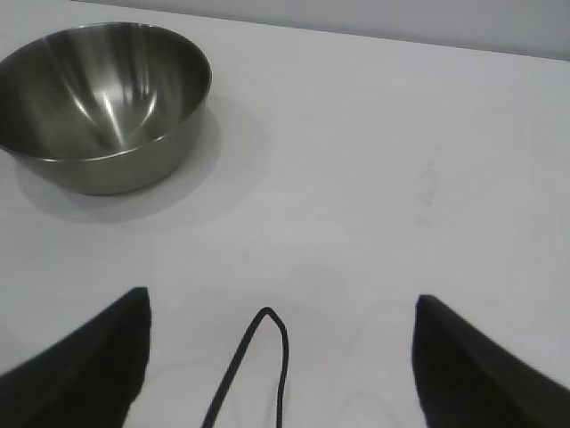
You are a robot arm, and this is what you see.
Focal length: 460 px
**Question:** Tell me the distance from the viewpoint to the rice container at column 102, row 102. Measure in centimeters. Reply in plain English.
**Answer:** I'd estimate 40.1 cm.

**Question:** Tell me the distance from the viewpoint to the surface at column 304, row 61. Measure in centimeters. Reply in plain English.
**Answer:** I'd estimate 47.9 cm.

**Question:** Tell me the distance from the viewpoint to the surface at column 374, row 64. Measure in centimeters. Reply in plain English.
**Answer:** I'd estimate 47.9 cm.

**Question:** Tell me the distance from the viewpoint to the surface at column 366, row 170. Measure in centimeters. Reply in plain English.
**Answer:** I'd estimate 37.6 cm.

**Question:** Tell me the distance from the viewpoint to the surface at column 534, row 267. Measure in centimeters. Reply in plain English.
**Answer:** I'd estimate 32.1 cm.

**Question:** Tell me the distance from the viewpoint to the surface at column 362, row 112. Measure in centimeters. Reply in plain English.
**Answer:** I'd estimate 42.5 cm.

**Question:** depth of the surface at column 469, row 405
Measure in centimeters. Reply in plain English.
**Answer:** 9.2 cm or so.

